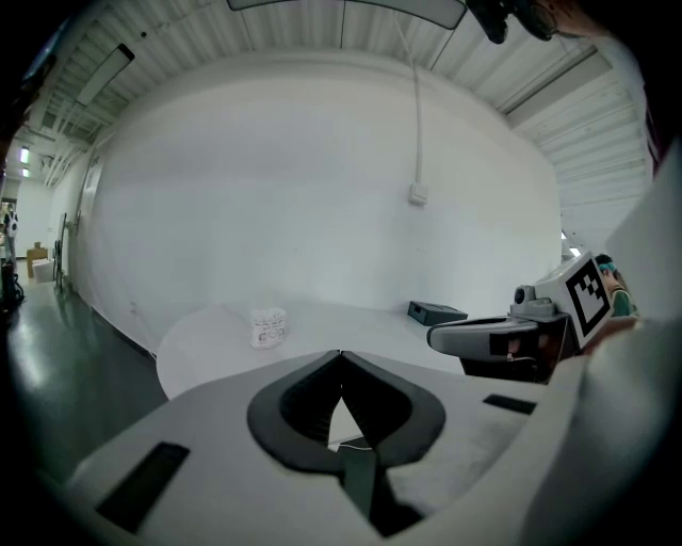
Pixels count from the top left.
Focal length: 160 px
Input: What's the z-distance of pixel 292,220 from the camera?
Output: 69.2 cm
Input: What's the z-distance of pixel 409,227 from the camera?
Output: 73.0 cm
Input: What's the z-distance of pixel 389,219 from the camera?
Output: 72.1 cm
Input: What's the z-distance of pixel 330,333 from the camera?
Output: 43.3 cm
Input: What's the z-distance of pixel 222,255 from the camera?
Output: 68.2 cm
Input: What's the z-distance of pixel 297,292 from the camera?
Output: 71.7 cm
